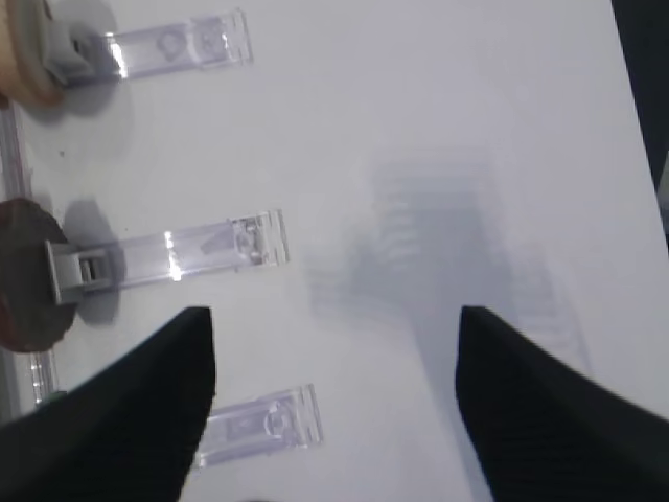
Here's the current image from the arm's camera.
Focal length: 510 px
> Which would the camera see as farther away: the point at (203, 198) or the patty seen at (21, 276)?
The point at (203, 198).
